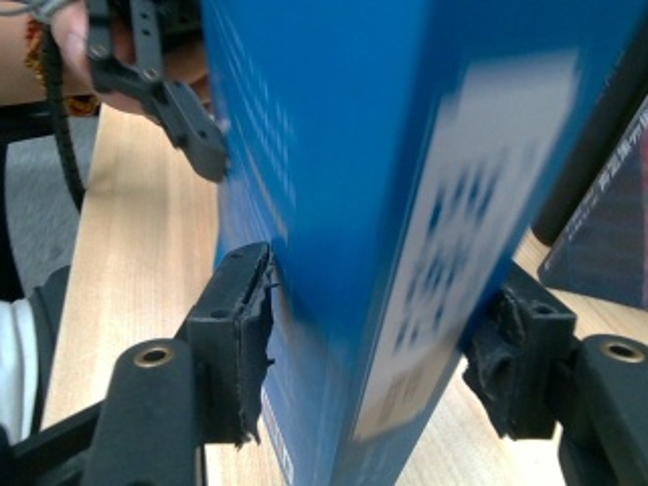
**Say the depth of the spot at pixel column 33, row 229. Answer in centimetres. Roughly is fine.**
121 centimetres

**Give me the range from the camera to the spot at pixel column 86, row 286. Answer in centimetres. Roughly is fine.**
28 centimetres

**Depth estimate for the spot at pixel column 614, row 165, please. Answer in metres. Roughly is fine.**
0.23 metres

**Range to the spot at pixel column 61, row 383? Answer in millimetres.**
232 millimetres

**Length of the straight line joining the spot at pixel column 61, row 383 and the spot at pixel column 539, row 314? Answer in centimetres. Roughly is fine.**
25 centimetres

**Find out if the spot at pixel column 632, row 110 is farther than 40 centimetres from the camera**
No

